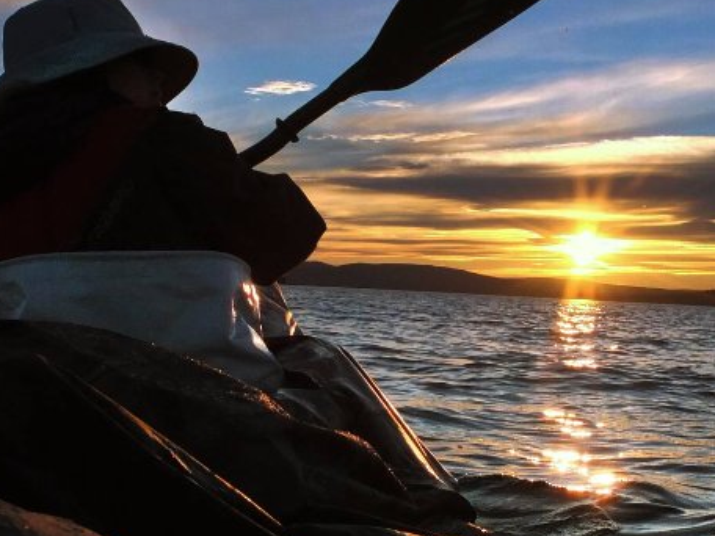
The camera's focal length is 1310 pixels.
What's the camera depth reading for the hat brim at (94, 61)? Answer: I'd say 1.95 m.
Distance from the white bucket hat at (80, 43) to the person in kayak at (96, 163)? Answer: The distance is about 0.24 m.
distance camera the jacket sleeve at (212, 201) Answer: I'd estimate 1.90 m.
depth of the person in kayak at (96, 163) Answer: Approximately 1.90 m.
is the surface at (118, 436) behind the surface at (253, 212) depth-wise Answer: no
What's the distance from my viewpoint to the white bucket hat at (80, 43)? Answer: Maybe 2.03 m.
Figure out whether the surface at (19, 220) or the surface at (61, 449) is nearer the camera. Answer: the surface at (61, 449)
